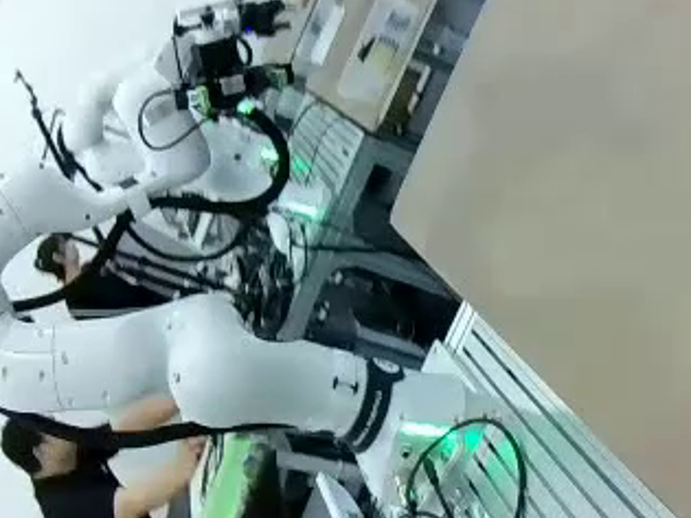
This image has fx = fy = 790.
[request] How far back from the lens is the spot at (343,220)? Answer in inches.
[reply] 72.0in
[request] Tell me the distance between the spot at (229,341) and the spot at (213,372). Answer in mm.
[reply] 44mm
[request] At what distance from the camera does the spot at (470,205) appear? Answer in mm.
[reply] 932mm
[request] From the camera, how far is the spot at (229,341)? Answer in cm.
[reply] 94.3cm
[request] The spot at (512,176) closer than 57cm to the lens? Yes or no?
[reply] no
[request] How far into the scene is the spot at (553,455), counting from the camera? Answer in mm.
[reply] 854mm
